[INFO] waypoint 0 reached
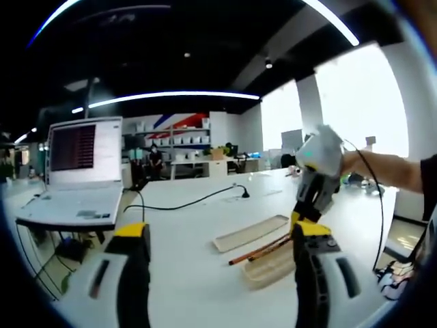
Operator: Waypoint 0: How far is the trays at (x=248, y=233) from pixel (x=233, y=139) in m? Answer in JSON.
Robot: {"answer_m": 5.34}
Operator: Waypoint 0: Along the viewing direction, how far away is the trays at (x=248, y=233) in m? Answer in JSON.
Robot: {"answer_m": 0.34}
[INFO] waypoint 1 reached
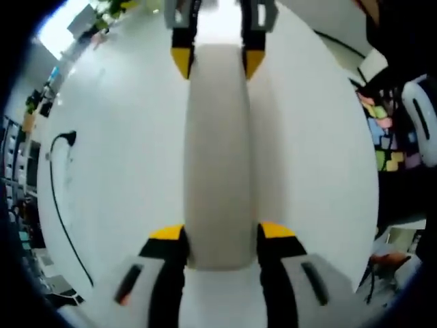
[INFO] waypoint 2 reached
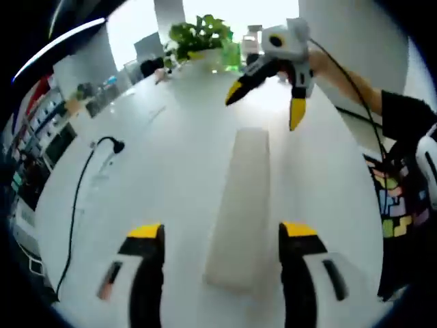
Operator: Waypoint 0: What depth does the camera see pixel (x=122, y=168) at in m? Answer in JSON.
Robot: {"answer_m": 2.91}
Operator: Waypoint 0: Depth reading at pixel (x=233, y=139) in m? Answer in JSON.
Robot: {"answer_m": 5.56}
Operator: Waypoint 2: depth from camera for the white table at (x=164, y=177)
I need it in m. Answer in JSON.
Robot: {"answer_m": 0.23}
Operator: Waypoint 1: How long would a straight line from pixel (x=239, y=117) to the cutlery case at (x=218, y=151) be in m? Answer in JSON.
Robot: {"answer_m": 0.03}
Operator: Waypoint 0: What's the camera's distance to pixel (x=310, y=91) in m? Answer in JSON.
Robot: {"answer_m": 2.34}
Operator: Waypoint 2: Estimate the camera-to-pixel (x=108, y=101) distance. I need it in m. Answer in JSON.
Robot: {"answer_m": 1.94}
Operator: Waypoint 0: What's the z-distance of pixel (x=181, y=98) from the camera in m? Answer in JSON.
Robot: {"answer_m": 4.41}
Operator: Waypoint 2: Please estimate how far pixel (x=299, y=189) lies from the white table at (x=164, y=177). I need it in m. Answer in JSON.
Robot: {"answer_m": 0.22}
